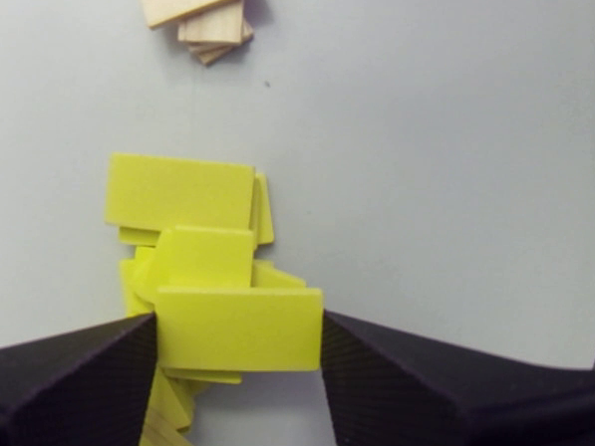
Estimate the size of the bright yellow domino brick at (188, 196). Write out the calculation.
Real size ≈ 4.2 cm
Edges: (106, 189), (251, 202)
Size in pixels = √((251 - 106)² + (202 - 189)²) = 146 px
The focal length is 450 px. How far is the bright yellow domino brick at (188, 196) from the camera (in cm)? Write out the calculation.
Depth = focal length × real size / size in pixels = 450 × 4.2 / 146 = 12.9 cm
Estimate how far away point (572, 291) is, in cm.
13.5
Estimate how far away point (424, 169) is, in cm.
13.7
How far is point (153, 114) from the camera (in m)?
0.142
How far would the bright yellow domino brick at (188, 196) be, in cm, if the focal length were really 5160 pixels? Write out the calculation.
Depth = focal length × real size / size in pixels = 5160 × 4.2 / 146 = 148.4 cm
